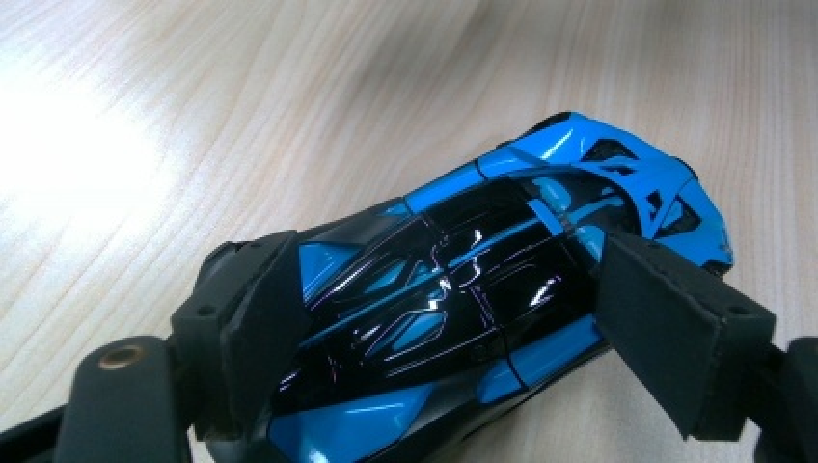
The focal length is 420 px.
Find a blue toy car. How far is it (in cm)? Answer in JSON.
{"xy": [450, 274], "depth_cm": 9.0}
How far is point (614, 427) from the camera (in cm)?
11.4
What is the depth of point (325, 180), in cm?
15.9
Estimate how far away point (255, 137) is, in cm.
17.1
